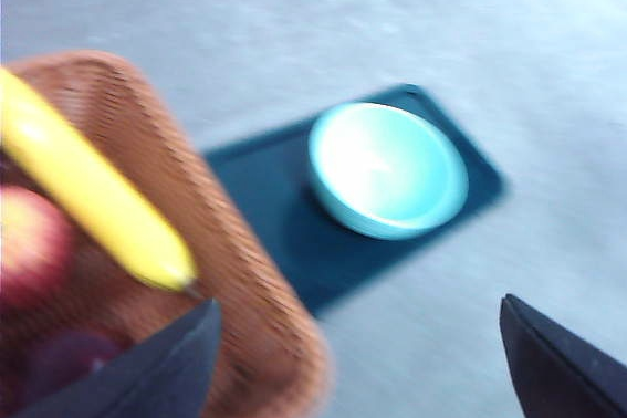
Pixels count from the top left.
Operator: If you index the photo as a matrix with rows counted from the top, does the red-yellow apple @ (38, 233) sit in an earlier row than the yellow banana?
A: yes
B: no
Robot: B
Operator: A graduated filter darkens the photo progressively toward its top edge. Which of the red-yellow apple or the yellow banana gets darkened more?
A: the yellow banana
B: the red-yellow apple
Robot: A
